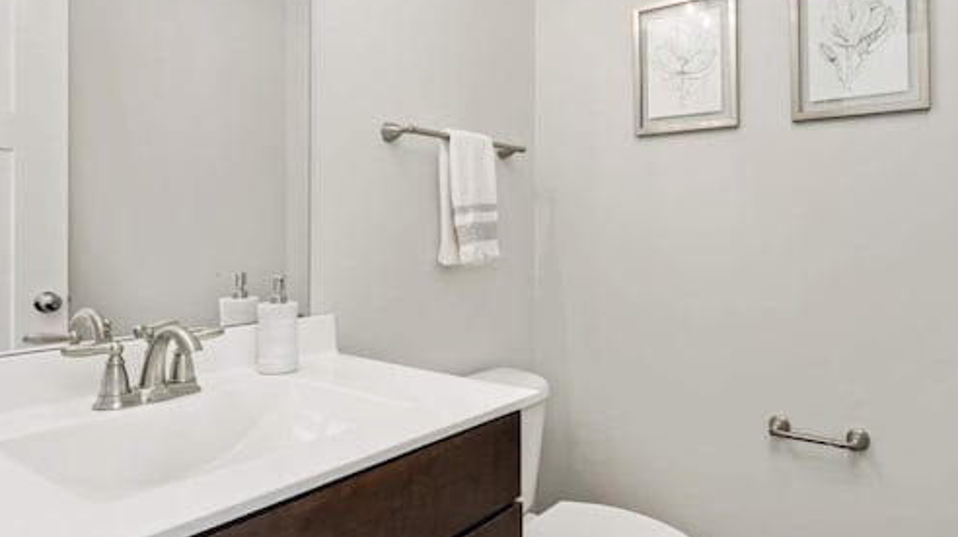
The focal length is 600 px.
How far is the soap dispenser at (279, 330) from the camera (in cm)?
111.7
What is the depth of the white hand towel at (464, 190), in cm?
156.2
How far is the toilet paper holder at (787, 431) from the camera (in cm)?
143.2
